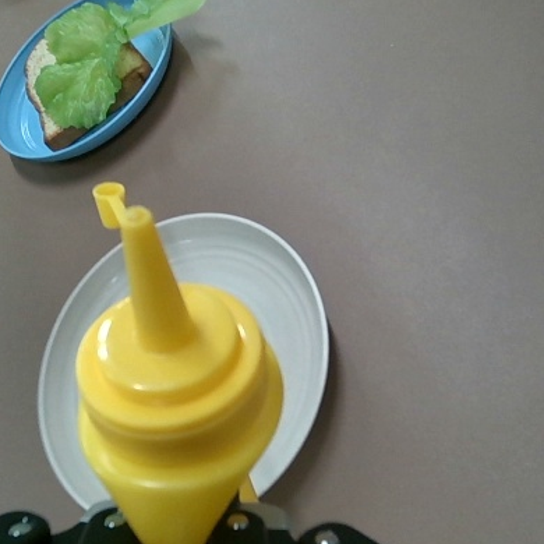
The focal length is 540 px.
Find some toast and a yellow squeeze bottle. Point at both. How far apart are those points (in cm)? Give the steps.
Toast: at (133, 69), depth: about 46.8 cm
Yellow squeeze bottle: at (180, 382), depth: about 10.0 cm
Gap in the image plane: about 22.2 cm
Depth gap = 46.8 - 10.0 = 36.8 cm
Straight-line distance = sqrt(gap in the image plane^2 + depth gap^2) = sqrt(22.2^2 + 36.8^2) = 43.0 cm
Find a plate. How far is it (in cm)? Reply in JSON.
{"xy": [229, 253], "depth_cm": 35.9}
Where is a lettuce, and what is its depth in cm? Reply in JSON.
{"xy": [77, 88], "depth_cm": 47.1}
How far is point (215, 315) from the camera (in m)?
0.110
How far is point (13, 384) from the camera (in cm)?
40.7
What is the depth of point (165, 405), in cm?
10.1
